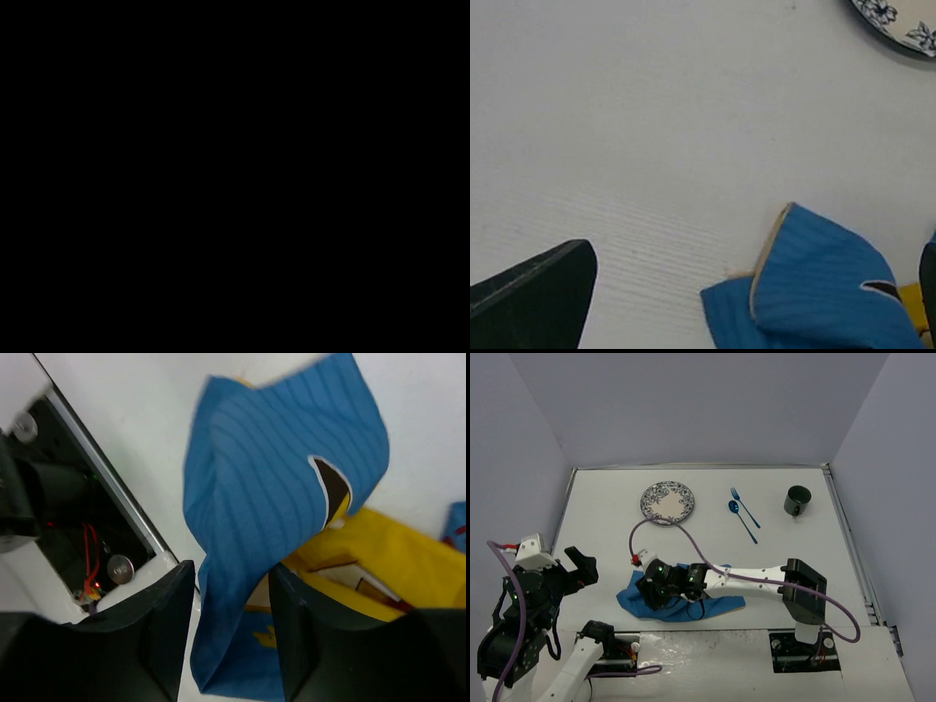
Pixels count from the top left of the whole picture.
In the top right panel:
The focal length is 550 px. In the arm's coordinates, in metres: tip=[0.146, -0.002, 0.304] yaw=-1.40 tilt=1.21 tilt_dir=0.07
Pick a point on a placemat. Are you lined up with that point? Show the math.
Placemat: at (827, 321)
Going straight down, the gripper lands at: (673, 324)
Offset right in the picture ≈ 0.101 m
Offset up in the picture ≈ 0.000 m
Picture right, in the arm's axes = (cos(yaw), sin(yaw)) = (cos(-1.40), sin(-1.40)) = (0.170, -0.985)
Picture up, in the arm's axes = (-sin(yaw), cos(yaw)) = (0.985, 0.170)
Move = offset right * picture right + offset up * picture up = 0.101 * (0.170, -0.985) + 0.000 * (0.985, 0.170) = (0.017, -0.099) m
Target = tip + move = (0.146, -0.002) + (0.017, -0.099) = (0.163, -0.101) m
Distance to move = sqrt(0.017^2 + (-0.099)^2) = 0.100 m
Lined up (within 0.02 m)? 0.100 >= 0.02, so no
